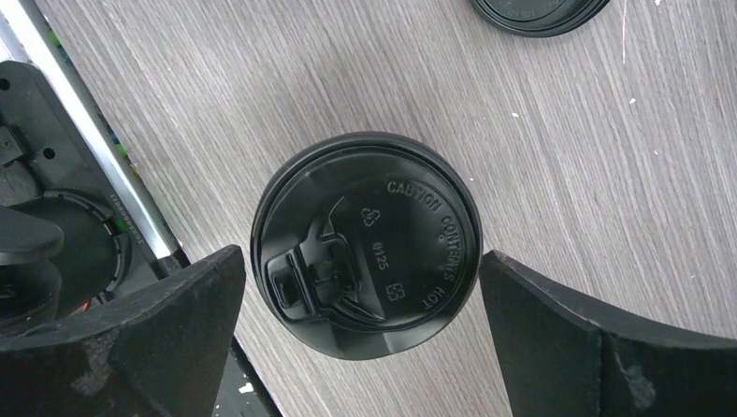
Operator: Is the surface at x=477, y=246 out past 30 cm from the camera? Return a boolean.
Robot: false
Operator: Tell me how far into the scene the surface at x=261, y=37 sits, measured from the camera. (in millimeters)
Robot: around 223 mm
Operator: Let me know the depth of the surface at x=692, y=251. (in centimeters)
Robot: around 26.7 cm
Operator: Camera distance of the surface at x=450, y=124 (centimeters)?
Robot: around 23.9 cm
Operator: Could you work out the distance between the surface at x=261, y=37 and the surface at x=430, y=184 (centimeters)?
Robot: around 14.9 cm
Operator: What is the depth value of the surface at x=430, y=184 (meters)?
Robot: around 0.131 m
